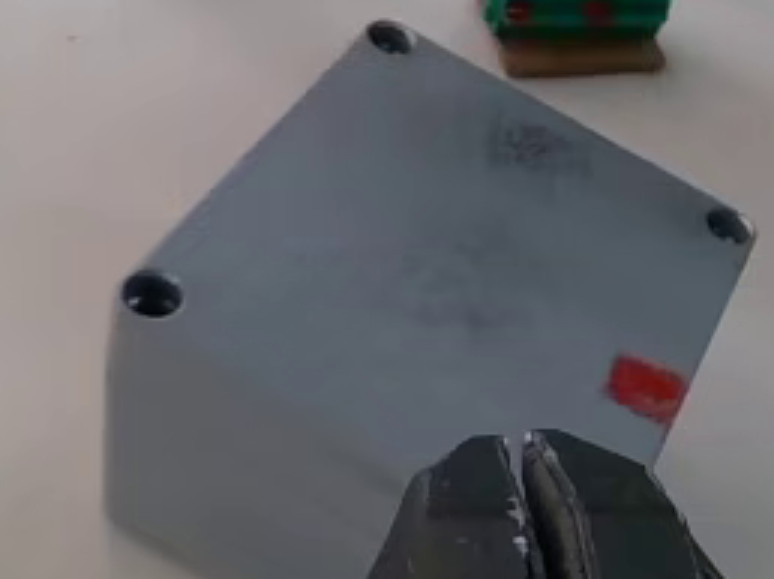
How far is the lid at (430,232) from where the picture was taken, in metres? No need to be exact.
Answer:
Around 0.17 m
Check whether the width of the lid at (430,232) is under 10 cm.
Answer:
Yes
